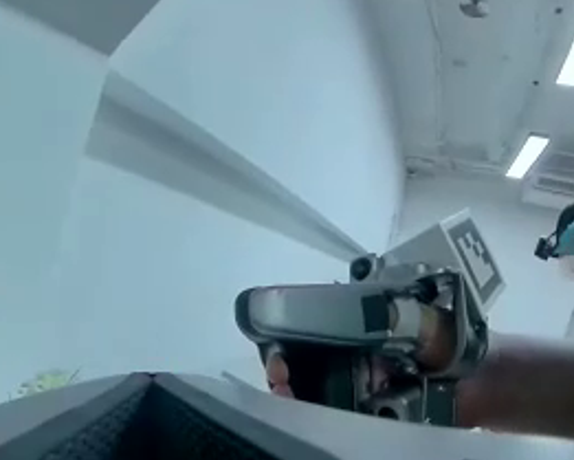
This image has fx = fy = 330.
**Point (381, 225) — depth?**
It's about 3631 millimetres away.

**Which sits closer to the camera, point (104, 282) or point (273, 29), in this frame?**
Point (104, 282) sits closer.

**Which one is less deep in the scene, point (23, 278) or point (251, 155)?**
I'd say point (23, 278).

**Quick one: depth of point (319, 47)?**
Its depth is about 1490 millimetres.

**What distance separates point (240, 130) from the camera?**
It's 949 millimetres away.

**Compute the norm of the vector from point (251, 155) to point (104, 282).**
They're about 582 millimetres apart.

